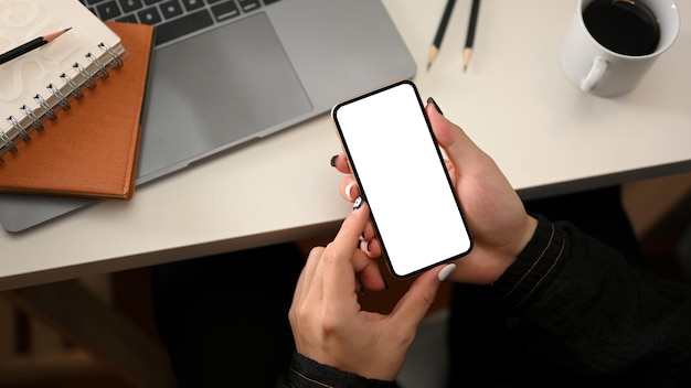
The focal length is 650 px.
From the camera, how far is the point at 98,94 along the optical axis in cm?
63

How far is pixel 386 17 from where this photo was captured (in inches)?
26.9

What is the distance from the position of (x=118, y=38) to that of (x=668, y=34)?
0.53m

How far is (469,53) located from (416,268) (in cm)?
24

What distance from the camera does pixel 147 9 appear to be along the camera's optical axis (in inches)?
26.5

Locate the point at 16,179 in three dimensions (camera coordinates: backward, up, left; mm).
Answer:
(-593, 13, 298)

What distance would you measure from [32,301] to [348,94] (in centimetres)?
46

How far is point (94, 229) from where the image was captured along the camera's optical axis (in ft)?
2.00

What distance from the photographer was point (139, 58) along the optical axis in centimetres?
65

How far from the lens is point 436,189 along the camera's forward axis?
0.59 meters

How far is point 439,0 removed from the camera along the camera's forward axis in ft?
2.33

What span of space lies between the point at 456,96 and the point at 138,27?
33cm

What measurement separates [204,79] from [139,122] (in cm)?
8

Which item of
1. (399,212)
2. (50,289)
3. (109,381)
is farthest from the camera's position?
(109,381)

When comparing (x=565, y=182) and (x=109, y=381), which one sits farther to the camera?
(x=109, y=381)

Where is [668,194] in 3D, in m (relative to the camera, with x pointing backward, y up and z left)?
(-1.10, 0.00, -0.54)

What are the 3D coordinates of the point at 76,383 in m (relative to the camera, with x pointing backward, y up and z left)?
(-1.14, -0.33, 0.47)

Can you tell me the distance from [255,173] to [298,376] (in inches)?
7.7

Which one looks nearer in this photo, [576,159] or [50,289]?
[576,159]

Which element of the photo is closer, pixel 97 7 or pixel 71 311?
pixel 97 7

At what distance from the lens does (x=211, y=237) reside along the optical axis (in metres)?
0.61

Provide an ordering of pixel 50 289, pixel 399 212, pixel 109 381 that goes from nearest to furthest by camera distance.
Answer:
pixel 399 212, pixel 50 289, pixel 109 381

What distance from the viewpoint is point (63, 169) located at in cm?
60
